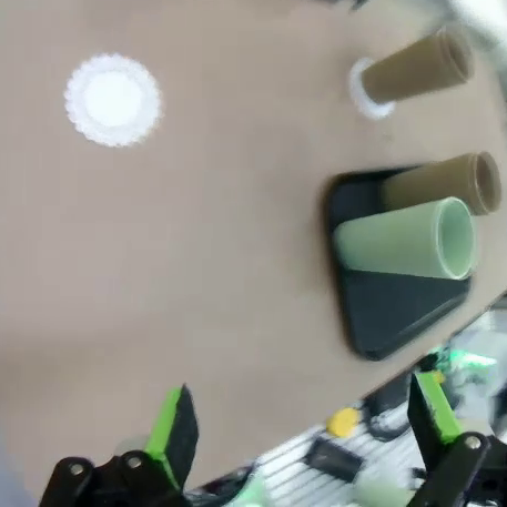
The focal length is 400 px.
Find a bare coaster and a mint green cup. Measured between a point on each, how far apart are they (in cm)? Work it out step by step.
Bare coaster: pixel (113, 99), depth ≈ 35.1 cm
Mint green cup: pixel (401, 242), depth ≈ 41.9 cm
Difference across the image ≈ 32.5 cm
Depth difference = 41.9 - 35.1 = 6.8 cm
Distance = √(difference across the image² + depth difference²) = √(32.5² + 6.8²) = 33.2 cm
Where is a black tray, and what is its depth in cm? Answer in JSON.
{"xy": [379, 307], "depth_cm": 55.5}
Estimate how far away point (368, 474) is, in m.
0.742
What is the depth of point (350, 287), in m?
0.522
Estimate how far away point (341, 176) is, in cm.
51.7
